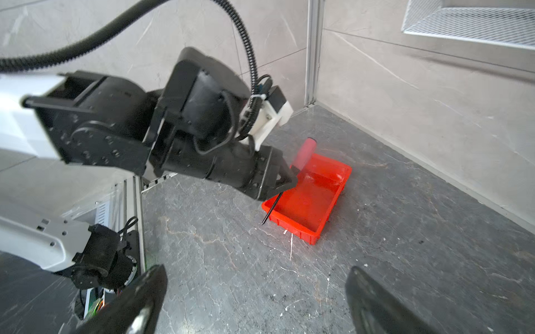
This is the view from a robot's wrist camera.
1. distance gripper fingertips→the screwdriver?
approx 10.0 inches
